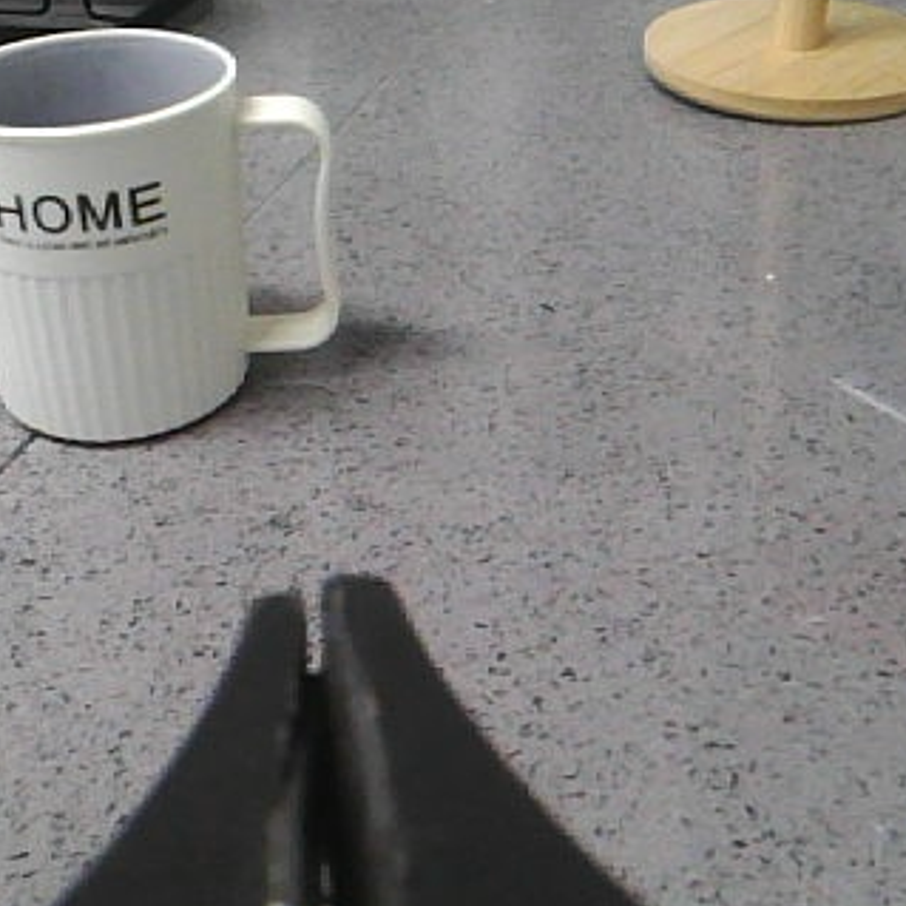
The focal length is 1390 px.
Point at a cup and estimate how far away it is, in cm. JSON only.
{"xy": [89, 143], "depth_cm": 34.6}
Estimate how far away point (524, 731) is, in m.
0.295
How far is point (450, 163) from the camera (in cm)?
55.7
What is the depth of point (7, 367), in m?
0.395
